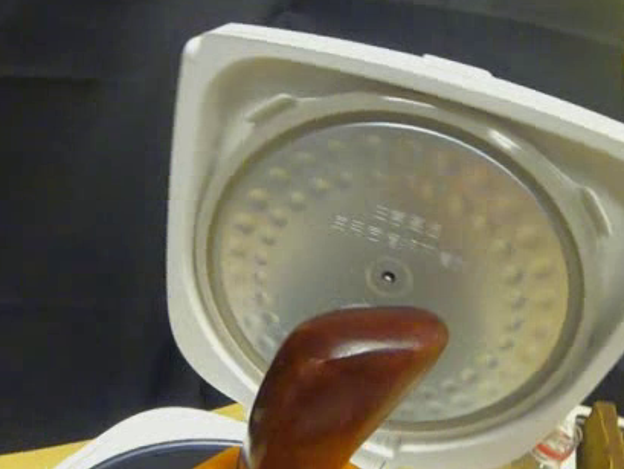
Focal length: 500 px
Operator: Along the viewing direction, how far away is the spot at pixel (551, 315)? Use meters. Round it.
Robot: 0.18 meters
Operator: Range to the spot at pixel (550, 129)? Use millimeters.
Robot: 156 millimeters
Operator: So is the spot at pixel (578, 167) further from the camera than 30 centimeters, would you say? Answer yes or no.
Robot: No
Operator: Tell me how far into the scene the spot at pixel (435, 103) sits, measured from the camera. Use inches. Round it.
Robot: 7 inches
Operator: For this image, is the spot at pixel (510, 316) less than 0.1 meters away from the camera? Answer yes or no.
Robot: No
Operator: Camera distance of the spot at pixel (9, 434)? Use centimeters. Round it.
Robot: 71 centimeters
